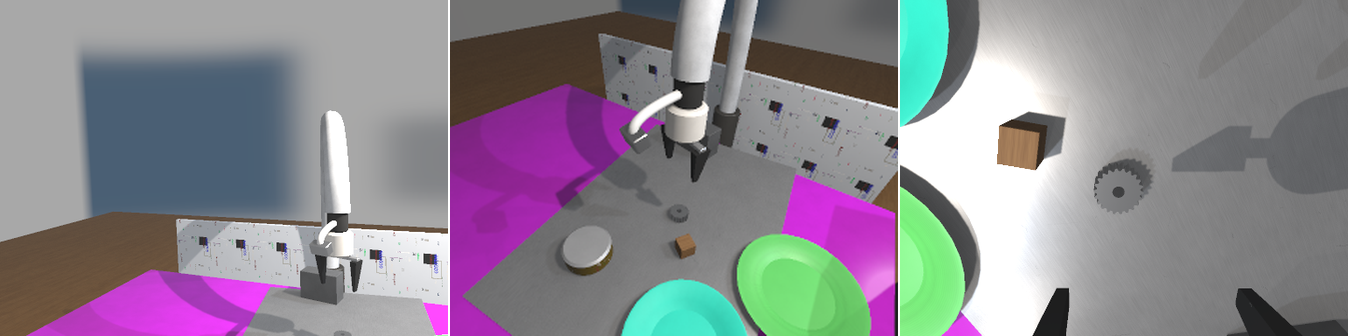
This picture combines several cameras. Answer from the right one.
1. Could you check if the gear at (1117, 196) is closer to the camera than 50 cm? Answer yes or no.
yes
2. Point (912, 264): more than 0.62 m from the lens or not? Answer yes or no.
no
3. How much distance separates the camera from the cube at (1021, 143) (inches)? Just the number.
7.8
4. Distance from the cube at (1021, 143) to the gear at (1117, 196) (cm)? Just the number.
8.5
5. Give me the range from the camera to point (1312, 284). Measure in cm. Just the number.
29.0
